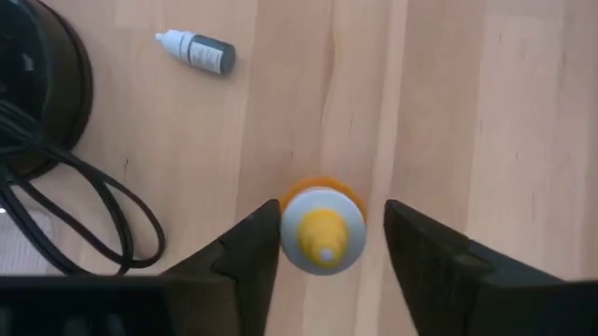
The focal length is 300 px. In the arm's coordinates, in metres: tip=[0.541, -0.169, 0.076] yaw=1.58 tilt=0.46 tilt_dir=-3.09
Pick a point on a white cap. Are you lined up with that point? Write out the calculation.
White cap: at (175, 38)
Going straight down, the gripper lands at: (326, 219)
Gap right in the image ≈ -0.083 m
Gap up in the image ≈ 0.101 m
Image right, in the arm's axes = (cos(yaw), sin(yaw)) = (cos(1.58), sin(1.58)) = (-0.009, 1.000)
Image up, in the arm's axes = (-sin(yaw), cos(yaw)) = (-1.000, -0.009)
Move = gap right * image right + gap up * image up = -0.083 * (-0.009, 1.000) + 0.101 * (-1.000, -0.009) = (-0.100, -0.084) m
Goal = tip + move = (0.541, -0.169) + (-0.100, -0.084) = (0.441, -0.253) m
Length of the move = sqrt((-0.100)^2 + (-0.084)^2) = 0.131 m
Lined up (within 0.02 m)? 0.131 >= 0.02, so no
